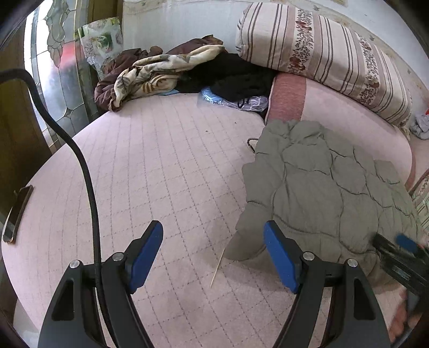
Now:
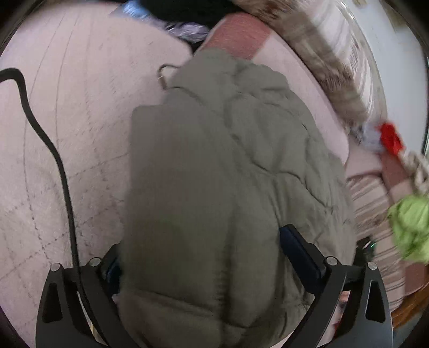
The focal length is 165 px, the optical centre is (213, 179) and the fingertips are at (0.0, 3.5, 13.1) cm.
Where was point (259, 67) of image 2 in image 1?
[300, 124]
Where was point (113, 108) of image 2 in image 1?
[230, 167]
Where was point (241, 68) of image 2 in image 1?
[291, 128]
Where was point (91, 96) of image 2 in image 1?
[216, 162]
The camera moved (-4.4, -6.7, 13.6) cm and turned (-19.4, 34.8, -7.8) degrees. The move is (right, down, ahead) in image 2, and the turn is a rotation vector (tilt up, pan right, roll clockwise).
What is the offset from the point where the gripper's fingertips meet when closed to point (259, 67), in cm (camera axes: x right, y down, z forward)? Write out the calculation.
Match in image 1: (300, 124)
Lens distortion: too large to triangulate
Depth by eye ~ 16.4 cm
Right of the camera ~ 5.7 cm
Down from the camera ~ -13.7 cm
Offset = (right, down, depth) - fingertips = (5.7, -13.7, 16.4) - (0.0, 3.5, 13.1) = (5.7, -17.2, 3.3) cm
Between the fingers? no
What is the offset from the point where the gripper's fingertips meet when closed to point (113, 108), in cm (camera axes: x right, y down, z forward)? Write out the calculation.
Match in image 1: (230, 167)
Lens distortion: too large to triangulate
Depth by eye ~ 13.2 cm
Right of the camera ~ -10.0 cm
Down from the camera ~ -7.1 cm
Offset = (right, down, depth) - fingertips = (-10.0, -7.1, 13.2) - (0.0, 3.5, 13.1) = (-10.0, -10.6, 0.1) cm
Between the fingers? no
